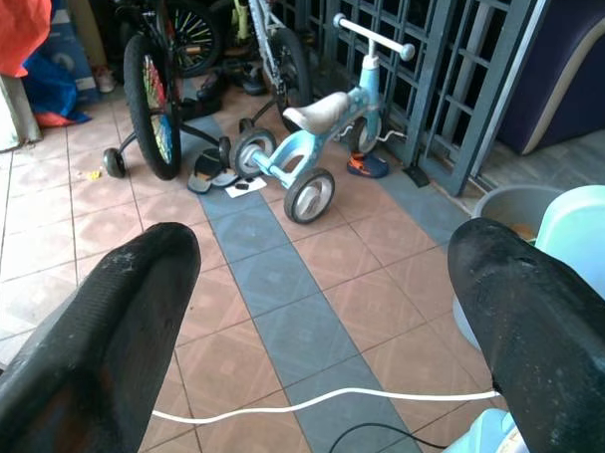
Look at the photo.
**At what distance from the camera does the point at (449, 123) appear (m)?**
1.239

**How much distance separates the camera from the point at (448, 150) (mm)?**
1291

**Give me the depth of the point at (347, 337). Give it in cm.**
96.4

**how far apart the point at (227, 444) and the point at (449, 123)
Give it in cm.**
105.5

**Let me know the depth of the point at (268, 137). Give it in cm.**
130.6

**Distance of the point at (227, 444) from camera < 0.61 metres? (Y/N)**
N.

